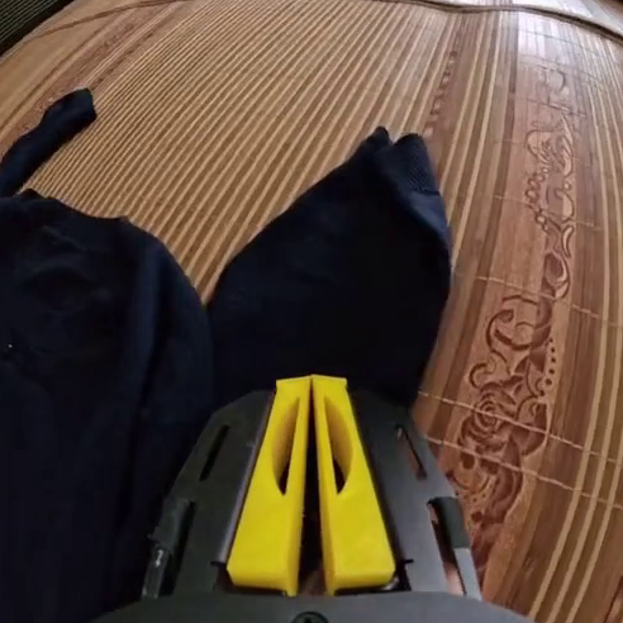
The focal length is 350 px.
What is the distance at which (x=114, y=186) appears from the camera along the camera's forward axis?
319 millimetres

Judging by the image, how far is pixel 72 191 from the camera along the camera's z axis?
13.21 inches

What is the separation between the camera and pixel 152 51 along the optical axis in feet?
1.510

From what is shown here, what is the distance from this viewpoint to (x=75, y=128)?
396 millimetres

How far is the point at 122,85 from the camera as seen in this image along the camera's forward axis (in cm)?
42.2

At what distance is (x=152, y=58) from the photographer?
44.4 cm

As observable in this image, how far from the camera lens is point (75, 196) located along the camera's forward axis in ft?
1.085

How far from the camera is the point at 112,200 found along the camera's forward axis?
314 mm

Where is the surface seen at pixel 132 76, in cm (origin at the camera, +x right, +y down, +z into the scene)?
(-26.3, -35.1, 42.8)

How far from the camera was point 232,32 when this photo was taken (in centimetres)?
44.1
